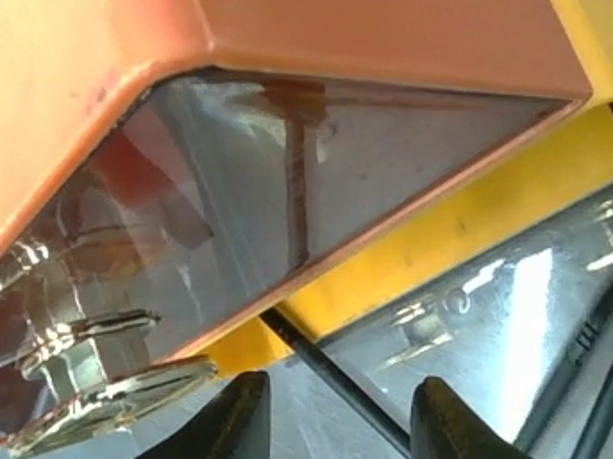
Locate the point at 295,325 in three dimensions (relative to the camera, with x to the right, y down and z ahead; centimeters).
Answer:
(-0.3, 3.1, 24.3)

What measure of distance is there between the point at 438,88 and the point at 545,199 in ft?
0.373

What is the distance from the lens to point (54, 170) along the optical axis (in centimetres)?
6.4

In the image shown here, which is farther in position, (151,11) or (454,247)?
(454,247)

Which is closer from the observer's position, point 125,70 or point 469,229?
point 125,70

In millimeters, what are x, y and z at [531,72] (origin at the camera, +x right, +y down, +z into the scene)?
(27, -19, 93)

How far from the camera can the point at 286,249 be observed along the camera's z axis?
0.129 m

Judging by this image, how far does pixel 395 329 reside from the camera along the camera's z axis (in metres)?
0.256

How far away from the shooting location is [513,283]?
236mm

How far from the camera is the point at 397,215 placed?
0.421 feet

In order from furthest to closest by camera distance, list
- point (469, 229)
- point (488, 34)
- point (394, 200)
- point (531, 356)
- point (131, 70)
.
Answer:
point (531, 356) > point (469, 229) > point (394, 200) > point (488, 34) > point (131, 70)

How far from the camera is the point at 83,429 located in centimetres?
13.0

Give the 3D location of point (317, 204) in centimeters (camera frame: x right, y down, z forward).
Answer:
(0.2, -0.3, 11.3)

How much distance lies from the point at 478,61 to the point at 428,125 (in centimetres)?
1.5

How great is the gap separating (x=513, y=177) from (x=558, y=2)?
0.274ft

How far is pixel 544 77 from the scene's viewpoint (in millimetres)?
94

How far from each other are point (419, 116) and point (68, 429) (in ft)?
0.253

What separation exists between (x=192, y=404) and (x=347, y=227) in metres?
0.310

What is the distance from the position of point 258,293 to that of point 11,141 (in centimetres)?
8.2

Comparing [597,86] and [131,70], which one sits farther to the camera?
[597,86]

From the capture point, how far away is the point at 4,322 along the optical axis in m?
0.113

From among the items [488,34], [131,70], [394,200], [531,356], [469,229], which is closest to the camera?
[131,70]

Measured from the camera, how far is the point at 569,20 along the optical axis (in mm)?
109
